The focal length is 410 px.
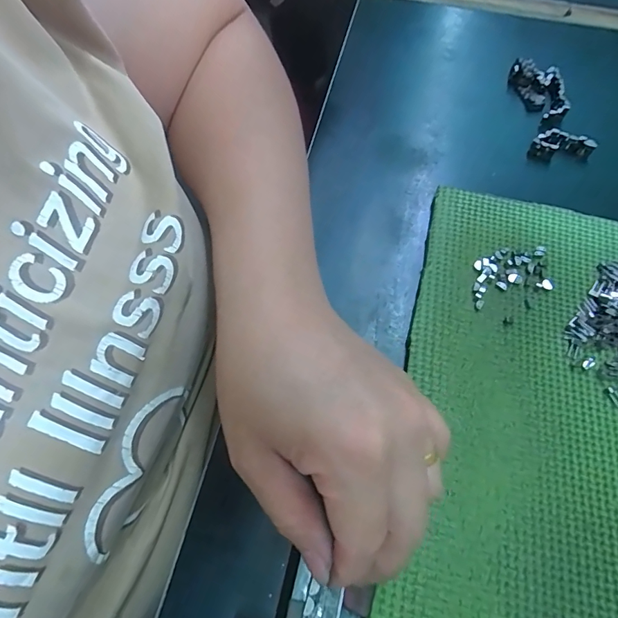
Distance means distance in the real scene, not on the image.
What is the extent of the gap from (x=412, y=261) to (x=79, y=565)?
0.769 feet

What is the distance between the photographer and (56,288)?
0.139m

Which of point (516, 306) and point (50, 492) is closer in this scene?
point (50, 492)

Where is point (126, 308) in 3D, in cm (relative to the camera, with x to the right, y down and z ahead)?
(-6.4, 0.0, 14.7)

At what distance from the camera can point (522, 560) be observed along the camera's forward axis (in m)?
0.185

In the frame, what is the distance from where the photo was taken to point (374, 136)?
0.328 m

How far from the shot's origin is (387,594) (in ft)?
0.585

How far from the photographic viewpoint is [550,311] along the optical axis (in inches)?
9.64

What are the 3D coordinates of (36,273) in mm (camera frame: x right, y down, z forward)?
(-89, -11, 137)

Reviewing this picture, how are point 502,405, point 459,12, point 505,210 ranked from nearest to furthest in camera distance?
point 502,405, point 505,210, point 459,12

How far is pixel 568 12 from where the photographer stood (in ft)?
1.353

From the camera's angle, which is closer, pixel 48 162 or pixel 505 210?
pixel 48 162

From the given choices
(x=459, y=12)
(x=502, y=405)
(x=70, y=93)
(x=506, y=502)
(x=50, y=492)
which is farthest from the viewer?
(x=459, y=12)

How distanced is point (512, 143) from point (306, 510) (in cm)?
31.3

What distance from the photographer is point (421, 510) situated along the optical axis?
0.143 metres

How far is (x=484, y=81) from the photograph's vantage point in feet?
1.196

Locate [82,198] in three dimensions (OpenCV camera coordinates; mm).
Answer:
(-78, -38, 147)

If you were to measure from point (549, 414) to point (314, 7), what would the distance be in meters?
0.514

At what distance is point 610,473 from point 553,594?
0.068m

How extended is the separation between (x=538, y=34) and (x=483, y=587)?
493 mm

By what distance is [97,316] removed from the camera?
0.144 m

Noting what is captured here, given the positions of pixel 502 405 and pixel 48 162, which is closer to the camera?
pixel 48 162
